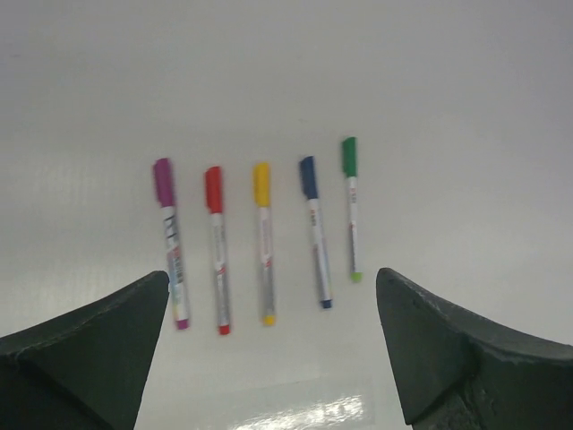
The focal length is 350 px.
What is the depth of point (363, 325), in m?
0.330
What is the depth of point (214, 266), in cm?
29.7
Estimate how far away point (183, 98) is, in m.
0.317
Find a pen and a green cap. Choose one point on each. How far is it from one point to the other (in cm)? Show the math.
Pen: at (162, 167), depth ~ 29.2 cm
Green cap: at (349, 145), depth ~ 35.1 cm
Gap in the image plane ~ 17.0 cm
Depth gap = 35.1 - 29.2 = 5.9 cm
Straight-line distance = sqrt(gap in the image plane**2 + depth gap**2) = sqrt(17.0**2 + 5.9**2) = 18.0 cm
